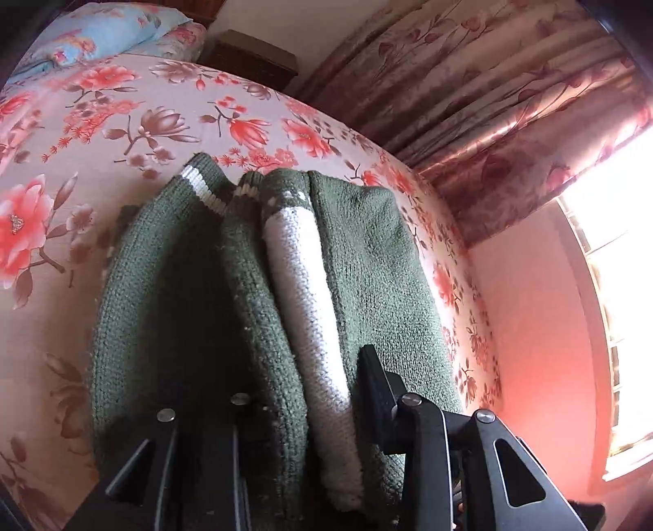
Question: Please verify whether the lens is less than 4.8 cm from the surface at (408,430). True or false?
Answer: false

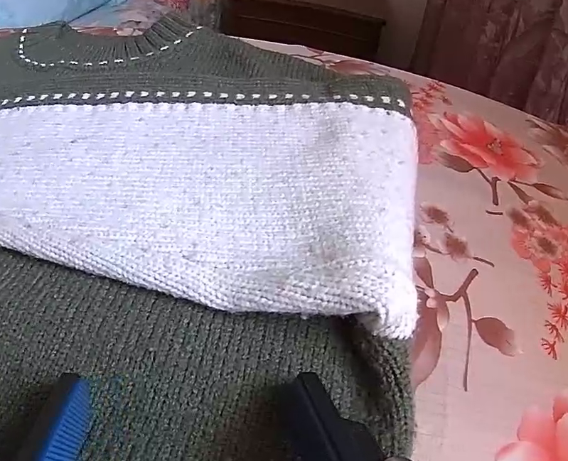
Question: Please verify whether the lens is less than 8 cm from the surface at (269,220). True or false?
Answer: false

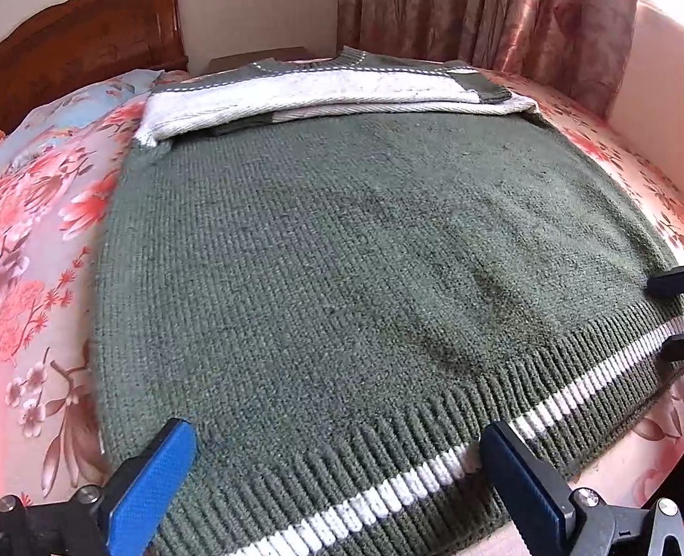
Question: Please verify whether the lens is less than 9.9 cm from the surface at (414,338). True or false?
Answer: false

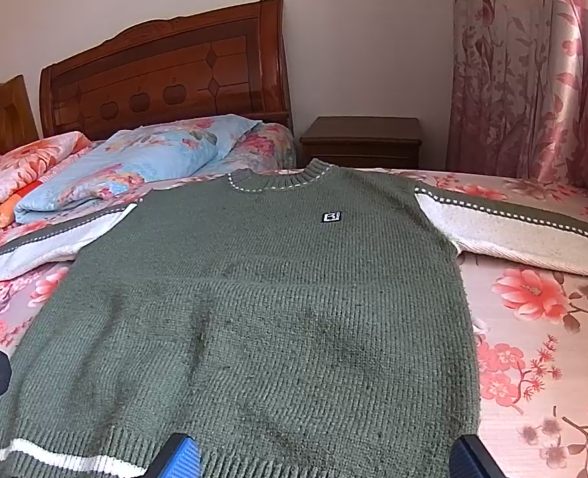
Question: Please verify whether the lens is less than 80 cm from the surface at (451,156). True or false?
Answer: false

